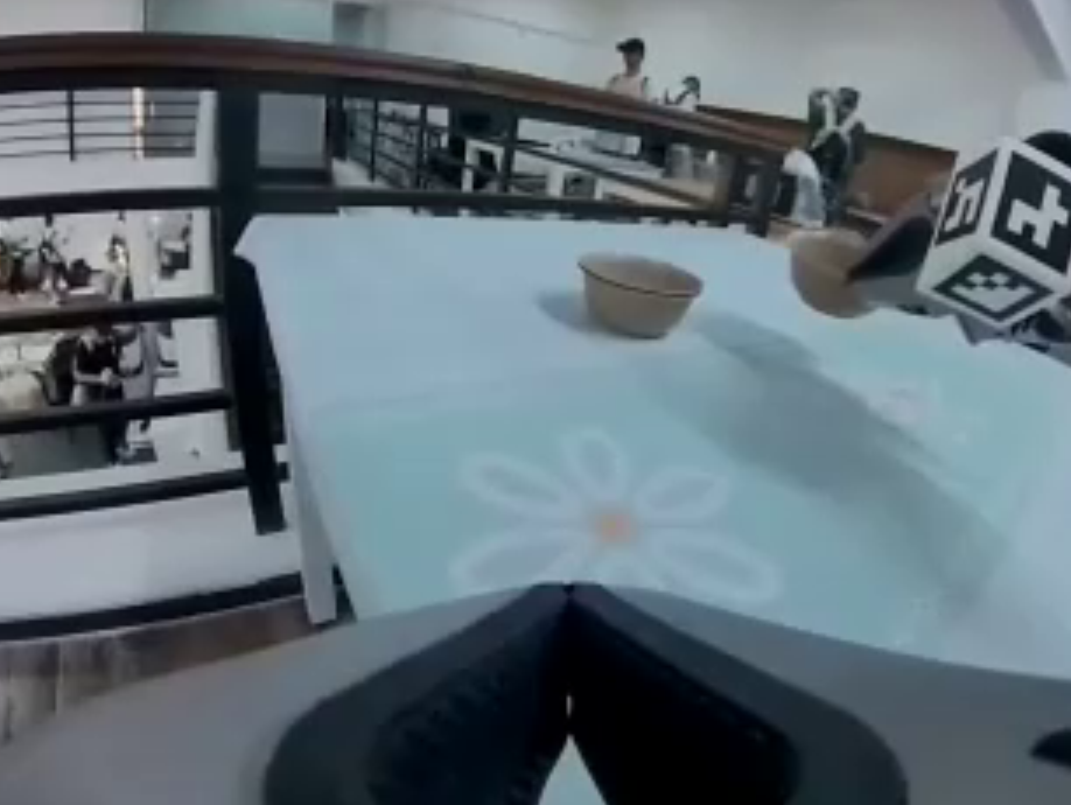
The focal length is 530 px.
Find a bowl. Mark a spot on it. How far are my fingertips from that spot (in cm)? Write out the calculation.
Where the fingertips would meet: at (594, 569), depth ≈ 11.0 cm
Bowl: at (635, 299), depth ≈ 44.2 cm
Ahead = object depth - fingertip depth = 44.2 - 11.0 = 33.2 cm
Right of the fingertips ≈ 5.7 cm
Down from the fingertips ≈ -7.7 cm
Total distance = √(ahead² + right² + down²) = √(33.2² + 5.7² + (-7.7)²) = 34.6 cm
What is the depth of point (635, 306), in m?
0.446
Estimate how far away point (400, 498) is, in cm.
23.6
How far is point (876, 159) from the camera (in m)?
4.248
